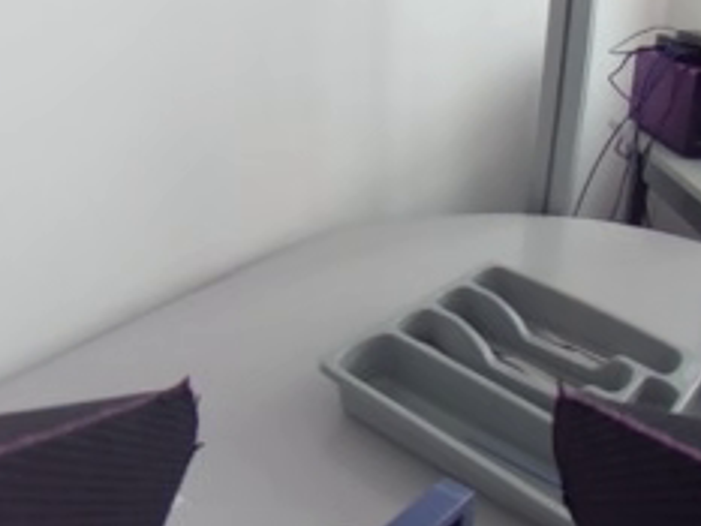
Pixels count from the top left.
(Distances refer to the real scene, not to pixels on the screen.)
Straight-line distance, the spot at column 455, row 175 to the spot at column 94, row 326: 738 millimeters.
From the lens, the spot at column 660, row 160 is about 1319 millimeters away.
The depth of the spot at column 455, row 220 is 1037 millimeters.
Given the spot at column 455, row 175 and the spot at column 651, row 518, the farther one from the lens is the spot at column 455, row 175.
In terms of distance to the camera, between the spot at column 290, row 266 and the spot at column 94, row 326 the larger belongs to the spot at column 290, row 266.
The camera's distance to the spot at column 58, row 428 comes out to 70 millimeters.
